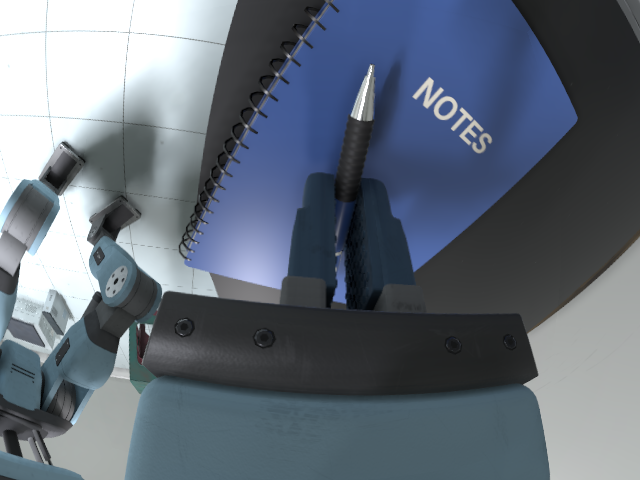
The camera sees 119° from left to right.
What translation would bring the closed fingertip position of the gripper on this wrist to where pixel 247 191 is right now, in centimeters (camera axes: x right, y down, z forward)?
(-4.2, -1.0, 1.0)

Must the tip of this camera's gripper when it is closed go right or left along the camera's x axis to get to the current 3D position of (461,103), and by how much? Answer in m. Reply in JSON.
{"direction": "right", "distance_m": 0.055}

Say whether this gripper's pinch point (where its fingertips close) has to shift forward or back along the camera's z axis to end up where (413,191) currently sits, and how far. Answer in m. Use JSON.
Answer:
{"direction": "forward", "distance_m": 0.026}

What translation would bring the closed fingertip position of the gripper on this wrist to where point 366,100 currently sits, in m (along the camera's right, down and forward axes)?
(0.006, -0.030, -0.044)

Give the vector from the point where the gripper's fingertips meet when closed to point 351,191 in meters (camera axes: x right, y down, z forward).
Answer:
(0.003, -0.005, -0.019)

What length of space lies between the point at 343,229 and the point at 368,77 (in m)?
0.063

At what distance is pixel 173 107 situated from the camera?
789 mm

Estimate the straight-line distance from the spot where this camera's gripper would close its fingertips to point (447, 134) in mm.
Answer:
64

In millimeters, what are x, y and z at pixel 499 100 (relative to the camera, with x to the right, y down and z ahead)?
(85, -66, 118)

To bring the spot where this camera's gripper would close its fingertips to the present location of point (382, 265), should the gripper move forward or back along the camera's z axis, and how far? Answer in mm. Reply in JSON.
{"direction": "back", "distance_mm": 43}

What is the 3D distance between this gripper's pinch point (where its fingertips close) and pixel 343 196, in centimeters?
1.7

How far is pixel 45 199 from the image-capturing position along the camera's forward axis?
0.475 metres

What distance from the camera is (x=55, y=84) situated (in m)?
0.608

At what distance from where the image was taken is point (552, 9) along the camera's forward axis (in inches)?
3.51

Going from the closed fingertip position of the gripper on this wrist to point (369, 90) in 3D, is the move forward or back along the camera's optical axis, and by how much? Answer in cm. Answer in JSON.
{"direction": "back", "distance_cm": 4.6}

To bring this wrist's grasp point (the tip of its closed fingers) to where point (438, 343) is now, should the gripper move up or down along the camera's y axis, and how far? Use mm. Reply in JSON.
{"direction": "down", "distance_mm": 36}

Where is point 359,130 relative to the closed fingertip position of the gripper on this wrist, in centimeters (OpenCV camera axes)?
(0.4, -2.2, -3.7)

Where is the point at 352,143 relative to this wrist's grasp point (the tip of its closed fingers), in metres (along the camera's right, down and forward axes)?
(0.002, -0.019, -0.033)
